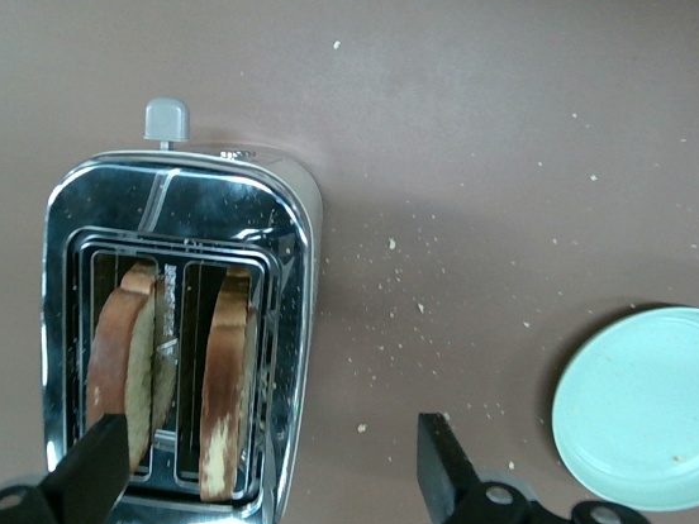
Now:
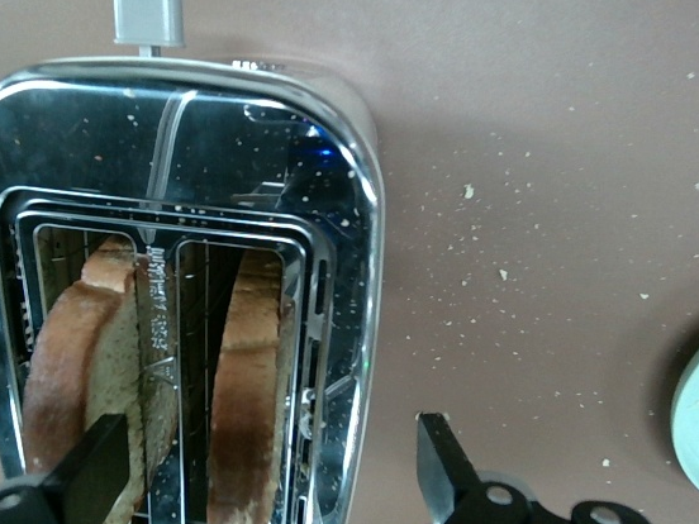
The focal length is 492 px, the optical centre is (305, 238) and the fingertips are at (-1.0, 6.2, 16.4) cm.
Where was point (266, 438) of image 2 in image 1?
[238, 374]
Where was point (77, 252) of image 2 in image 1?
[111, 274]
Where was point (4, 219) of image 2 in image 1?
[72, 248]
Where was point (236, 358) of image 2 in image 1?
[220, 331]
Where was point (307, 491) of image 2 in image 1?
[264, 440]
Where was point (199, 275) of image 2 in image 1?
[195, 289]
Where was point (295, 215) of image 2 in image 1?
[258, 247]
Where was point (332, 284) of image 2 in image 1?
[280, 290]
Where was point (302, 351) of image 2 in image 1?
[261, 336]
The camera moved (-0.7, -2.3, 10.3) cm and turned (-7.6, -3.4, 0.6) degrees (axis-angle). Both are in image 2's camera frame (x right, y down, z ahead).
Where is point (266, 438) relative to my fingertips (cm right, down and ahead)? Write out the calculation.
Match in image 1: (238, 374)
Lens distortion: small
Without the rotation = (238, 374) rotated by (7.6, 3.4, -0.6) degrees = (270, 306)
Shift in y = 306 - 438 = -132 px
Pixels from centre = 306 - 238 = 68 px
Depth = (focal length × move down - pixels from centre × move ahead) / shift = (492 × (-2.3) - 68 × 10.3) / (-132) = (-1131.6 - 700.4) / (-132) = -1832 / (-132) = 13.9 cm
Right of the camera = (x - centre x) × depth / focal length = (266 - 305) × 13.9 / 492 = -1.1 cm
Down from the camera = (y - centre y) × depth / focal length = (438 - 238) × 13.9 / 492 = 5.7 cm
Offset = (right, down, depth) - fingertips = (-1.1, 5.7, 13.9) - (-1.0, 6.2, 16.4) = (-0.1, -0.5, -2.5) cm
Between the fingers? yes
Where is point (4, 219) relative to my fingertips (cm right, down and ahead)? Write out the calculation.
Match in image 1: (72, 248)
Lens distortion: small
Without the rotation = (72, 248) rotated by (7.6, 3.4, -0.6) degrees = (105, 185)
Shift in x = 105 - 4 = 101 px
Pixels from centre = 105 - 305 = -200 px
Depth = (focal length × move right - pixels from centre × move ahead) / shift = (492 × (-0.7) - (-200) × 10.3) / 101 = (-344.4 - (-2060)) / 101 = 1715.6 / 101 = 17.0 cm
Right of the camera = (x - centre x) × depth / focal length = (4 - 305) × 17.0 / 492 = -10.4 cm
Down from the camera = (y - centre y) × depth / focal length = (219 - 238) × 17.0 / 492 = -0.7 cm
Offset = (right, down, depth) - fingertips = (-10.4, -0.7, 17.0) - (-1.0, 6.2, 16.4) = (-9.4, -6.9, 0.6) cm
Between the fingers? no
